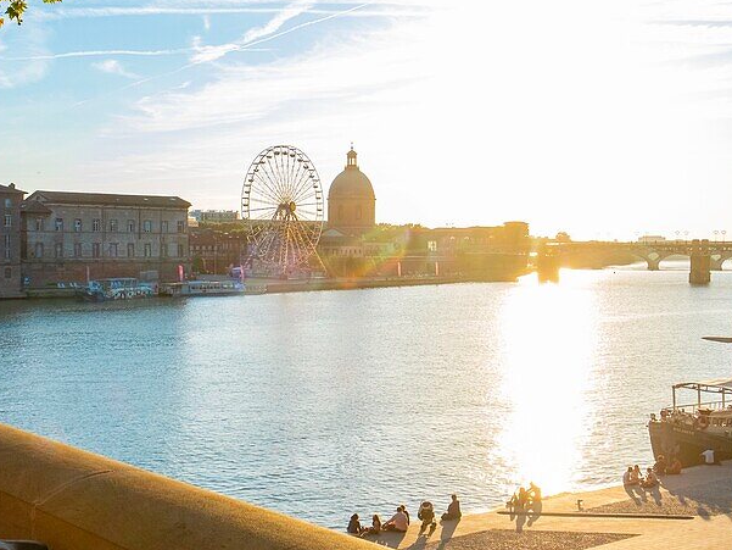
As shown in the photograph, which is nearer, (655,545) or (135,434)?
(655,545)

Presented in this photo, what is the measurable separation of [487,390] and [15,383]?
2851 cm

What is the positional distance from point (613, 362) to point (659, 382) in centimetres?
1001

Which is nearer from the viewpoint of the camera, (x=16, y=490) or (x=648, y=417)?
(x=16, y=490)

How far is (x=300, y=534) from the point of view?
2833mm

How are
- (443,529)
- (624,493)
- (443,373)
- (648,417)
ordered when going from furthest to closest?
(443,373) → (648,417) → (624,493) → (443,529)

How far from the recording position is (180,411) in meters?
46.9

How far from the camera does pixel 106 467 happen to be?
361cm

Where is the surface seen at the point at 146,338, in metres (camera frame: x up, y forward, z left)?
(-5.20, 75.87, 17.98)

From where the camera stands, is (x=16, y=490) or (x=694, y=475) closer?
(x=16, y=490)

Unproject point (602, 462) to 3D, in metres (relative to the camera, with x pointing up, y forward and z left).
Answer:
(-8.52, 43.79, -10.65)

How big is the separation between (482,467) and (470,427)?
26.0 feet

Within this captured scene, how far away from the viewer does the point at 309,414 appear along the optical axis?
4830 cm

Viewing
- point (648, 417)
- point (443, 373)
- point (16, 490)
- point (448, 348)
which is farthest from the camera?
point (448, 348)

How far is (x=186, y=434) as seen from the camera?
41775 mm

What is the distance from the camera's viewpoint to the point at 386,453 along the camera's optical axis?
41.0m

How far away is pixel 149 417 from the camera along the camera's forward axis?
44982 millimetres

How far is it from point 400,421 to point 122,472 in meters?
45.0

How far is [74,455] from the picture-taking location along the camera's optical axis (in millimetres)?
3840

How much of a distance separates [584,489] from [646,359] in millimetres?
40089

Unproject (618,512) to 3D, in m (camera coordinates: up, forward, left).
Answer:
(-8.21, 33.36, -8.65)

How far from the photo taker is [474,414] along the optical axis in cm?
5178

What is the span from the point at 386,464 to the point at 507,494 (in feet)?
17.1
